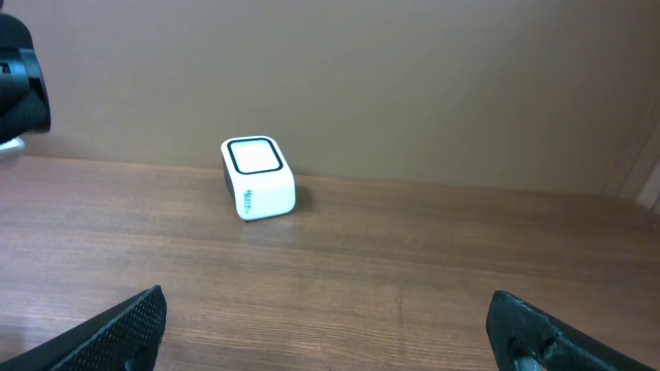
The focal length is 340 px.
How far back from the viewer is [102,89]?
0.594m

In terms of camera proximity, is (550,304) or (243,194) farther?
(243,194)

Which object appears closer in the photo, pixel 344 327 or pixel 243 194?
pixel 344 327

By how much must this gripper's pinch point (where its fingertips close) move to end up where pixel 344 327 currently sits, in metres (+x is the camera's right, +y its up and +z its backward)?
(0.017, -0.102, -0.224)

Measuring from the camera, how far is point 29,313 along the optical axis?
1.029 ft

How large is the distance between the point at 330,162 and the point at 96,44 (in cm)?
44.6

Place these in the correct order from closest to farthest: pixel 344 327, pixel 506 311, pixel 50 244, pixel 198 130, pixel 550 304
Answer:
pixel 506 311 → pixel 344 327 → pixel 550 304 → pixel 50 244 → pixel 198 130

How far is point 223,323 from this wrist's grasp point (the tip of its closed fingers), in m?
0.260

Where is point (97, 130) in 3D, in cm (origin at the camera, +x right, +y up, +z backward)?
(-43.7, 10.3, -63.2)

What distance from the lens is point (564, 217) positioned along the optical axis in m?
0.532

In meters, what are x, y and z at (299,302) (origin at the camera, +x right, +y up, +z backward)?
(-0.028, -0.122, -0.345)

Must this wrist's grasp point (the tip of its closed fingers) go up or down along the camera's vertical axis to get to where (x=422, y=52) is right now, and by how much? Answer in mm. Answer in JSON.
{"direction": "up", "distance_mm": 242}

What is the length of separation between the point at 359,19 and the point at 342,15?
26mm

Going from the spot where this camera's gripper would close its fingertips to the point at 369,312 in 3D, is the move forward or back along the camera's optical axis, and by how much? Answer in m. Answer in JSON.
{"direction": "forward", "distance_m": 0.242}

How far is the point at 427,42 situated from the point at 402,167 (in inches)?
8.39

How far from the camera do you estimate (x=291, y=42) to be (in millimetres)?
533

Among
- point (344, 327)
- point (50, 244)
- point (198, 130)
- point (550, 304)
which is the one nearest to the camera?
point (344, 327)

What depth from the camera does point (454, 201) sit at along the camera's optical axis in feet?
1.856

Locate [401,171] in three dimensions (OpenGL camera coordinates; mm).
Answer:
(138, 23, -618)

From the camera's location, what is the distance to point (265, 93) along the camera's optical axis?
0.573 m

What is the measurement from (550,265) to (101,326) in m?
0.486

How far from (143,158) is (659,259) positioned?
84.1 centimetres

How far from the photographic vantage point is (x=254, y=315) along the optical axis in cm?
32.5

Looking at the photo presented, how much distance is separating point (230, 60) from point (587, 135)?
611mm

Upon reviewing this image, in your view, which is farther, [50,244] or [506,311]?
[50,244]

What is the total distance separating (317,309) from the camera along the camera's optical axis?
0.337m

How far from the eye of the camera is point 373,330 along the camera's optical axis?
1.039 feet
